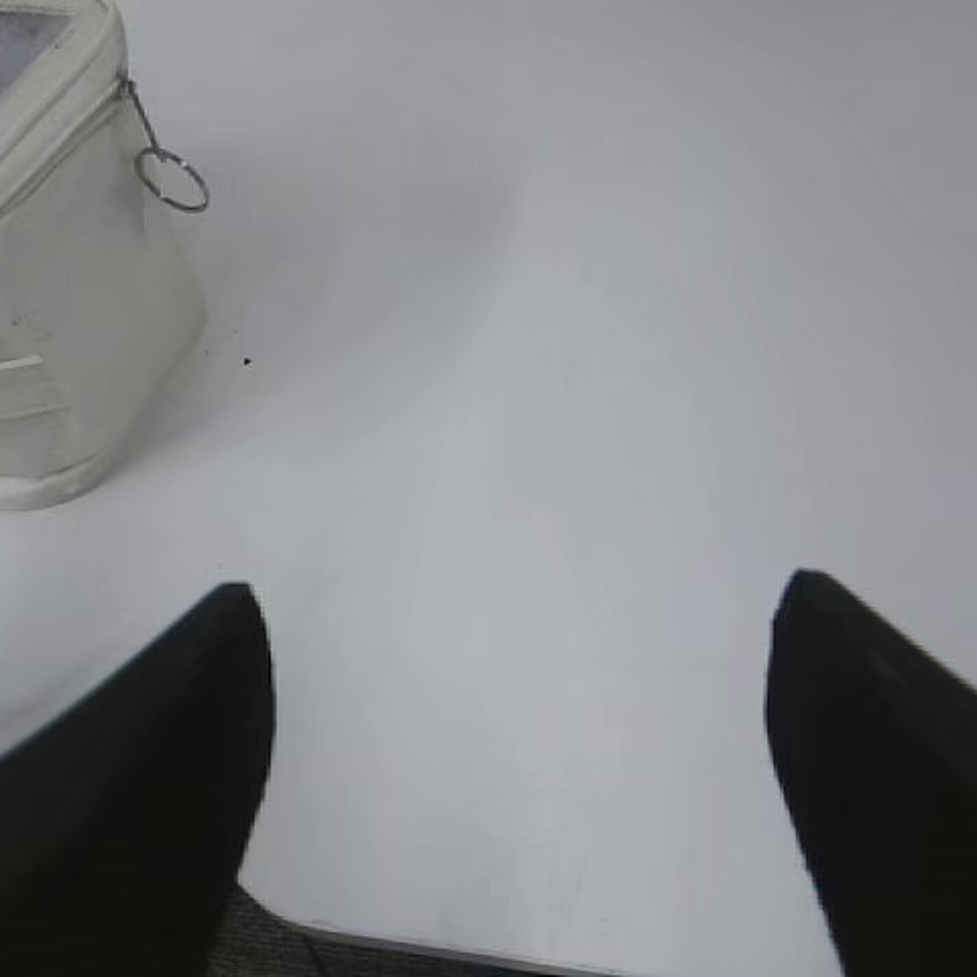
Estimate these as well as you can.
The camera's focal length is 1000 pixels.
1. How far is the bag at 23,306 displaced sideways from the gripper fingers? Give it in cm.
From here, 15.6 centimetres to the left.
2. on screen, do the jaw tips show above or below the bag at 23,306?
The jaw tips appear below the bag at 23,306 in the photo.
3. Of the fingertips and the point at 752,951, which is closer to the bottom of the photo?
The point at 752,951 is closer to the bottom edge than the fingertips.
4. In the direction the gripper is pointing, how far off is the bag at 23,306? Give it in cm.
21.6 centimetres along the approach axis.
